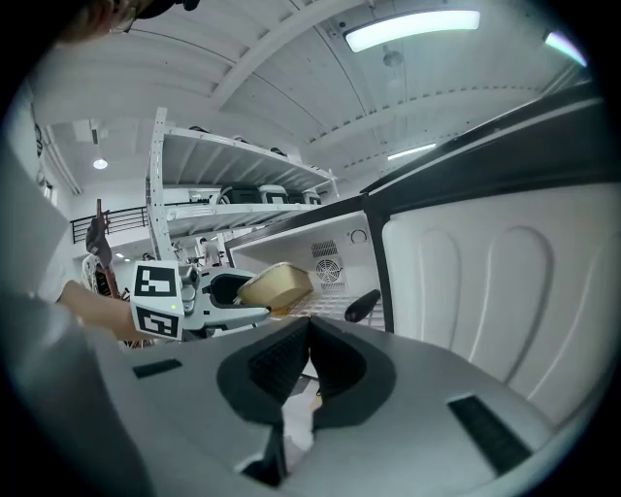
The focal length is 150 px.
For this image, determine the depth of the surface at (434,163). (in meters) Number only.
0.072
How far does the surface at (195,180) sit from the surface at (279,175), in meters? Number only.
0.781
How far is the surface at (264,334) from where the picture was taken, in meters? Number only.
0.072
